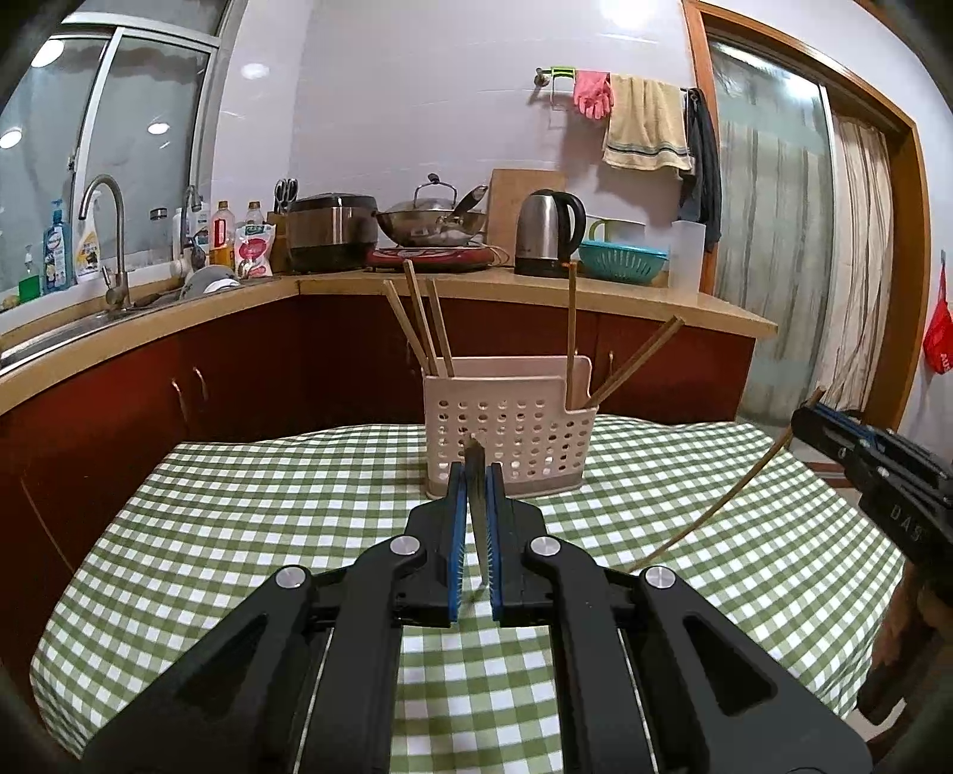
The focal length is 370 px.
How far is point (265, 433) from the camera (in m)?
0.775
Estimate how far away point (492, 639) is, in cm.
23.0
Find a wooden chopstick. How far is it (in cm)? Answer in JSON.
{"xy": [408, 334], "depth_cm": 31.3}
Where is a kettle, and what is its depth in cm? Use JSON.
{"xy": [547, 243], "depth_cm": 86.1}
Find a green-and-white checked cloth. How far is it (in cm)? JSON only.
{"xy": [488, 683], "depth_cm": 19.2}
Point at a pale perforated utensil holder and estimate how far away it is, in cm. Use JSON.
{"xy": [507, 401], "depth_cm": 34.9}
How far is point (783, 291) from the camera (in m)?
1.191
